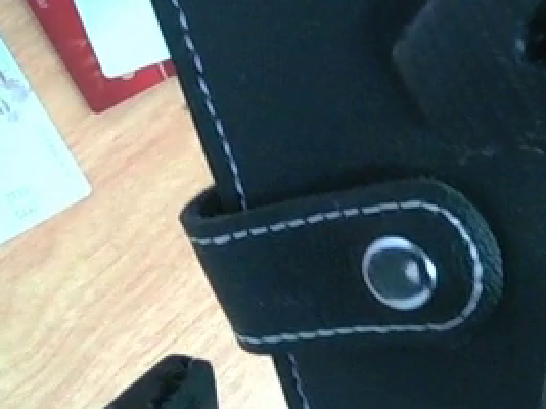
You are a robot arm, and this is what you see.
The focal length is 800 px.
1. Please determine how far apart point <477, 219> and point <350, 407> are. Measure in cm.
Approximately 4 cm
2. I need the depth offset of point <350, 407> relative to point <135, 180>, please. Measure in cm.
Approximately -25 cm
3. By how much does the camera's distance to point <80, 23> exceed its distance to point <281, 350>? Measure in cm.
Approximately 24 cm
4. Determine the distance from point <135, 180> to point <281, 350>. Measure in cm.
Approximately 26 cm
